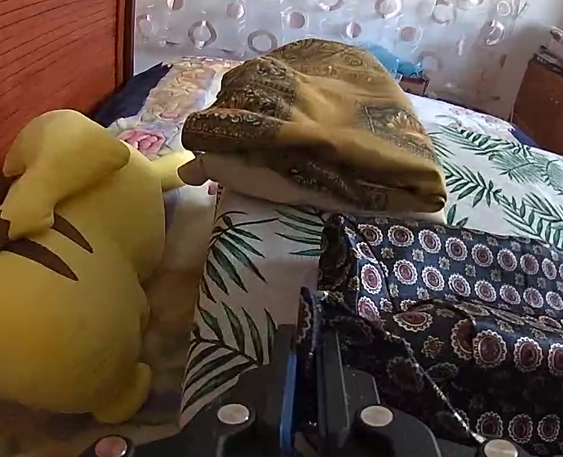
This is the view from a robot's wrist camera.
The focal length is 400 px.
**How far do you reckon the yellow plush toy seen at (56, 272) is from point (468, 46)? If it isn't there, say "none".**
214.8 centimeters

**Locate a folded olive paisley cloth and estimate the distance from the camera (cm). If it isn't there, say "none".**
(320, 129), 24.2 centimeters

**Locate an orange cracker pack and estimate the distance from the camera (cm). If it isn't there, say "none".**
none

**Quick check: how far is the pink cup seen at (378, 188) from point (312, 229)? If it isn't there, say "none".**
none

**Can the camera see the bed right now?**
yes

